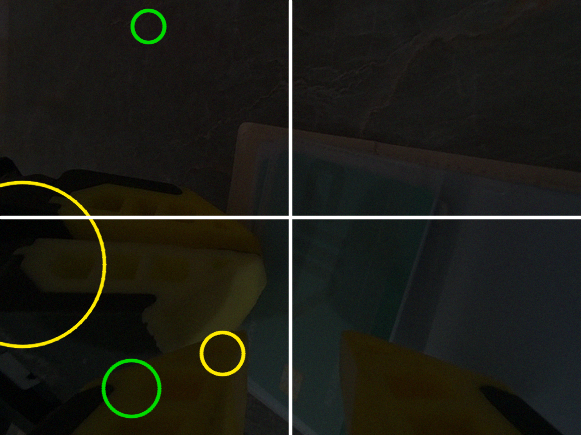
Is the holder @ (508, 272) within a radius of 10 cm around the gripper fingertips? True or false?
true
